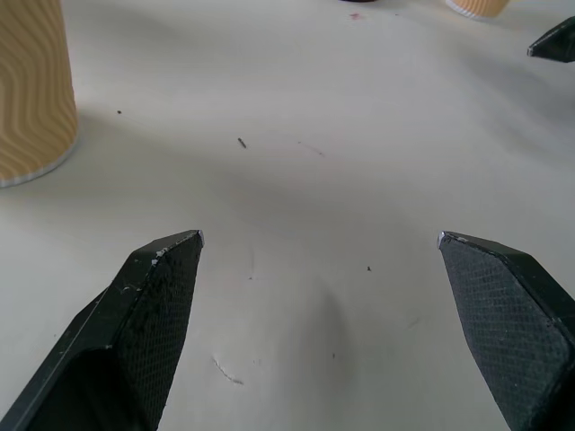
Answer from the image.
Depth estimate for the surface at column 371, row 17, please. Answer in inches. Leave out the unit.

11

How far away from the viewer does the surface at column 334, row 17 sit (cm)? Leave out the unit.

26

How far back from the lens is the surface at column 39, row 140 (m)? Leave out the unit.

0.13

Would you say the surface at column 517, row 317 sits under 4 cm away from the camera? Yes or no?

No.

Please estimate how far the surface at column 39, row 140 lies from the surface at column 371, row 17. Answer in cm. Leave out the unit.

25

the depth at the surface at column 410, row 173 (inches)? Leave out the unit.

7

